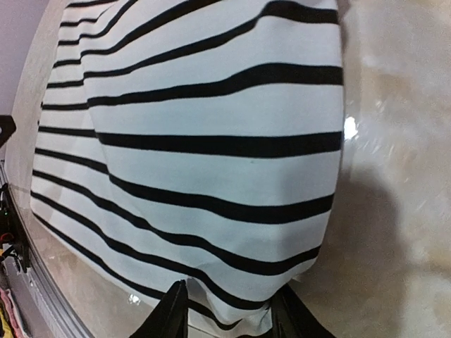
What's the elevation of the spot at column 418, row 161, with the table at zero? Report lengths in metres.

0.000

